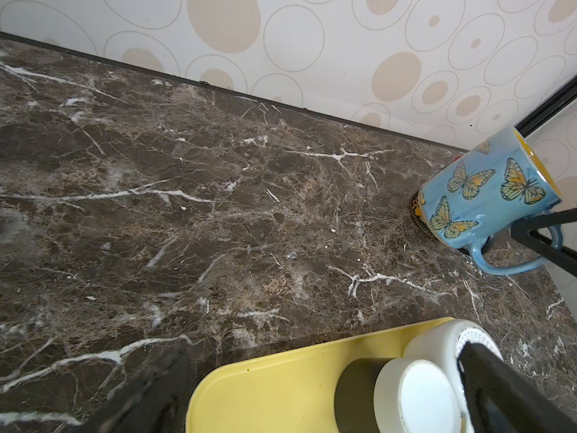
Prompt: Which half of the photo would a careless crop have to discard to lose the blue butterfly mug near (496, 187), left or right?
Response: right

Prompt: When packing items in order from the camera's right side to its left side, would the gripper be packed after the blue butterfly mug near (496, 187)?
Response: yes

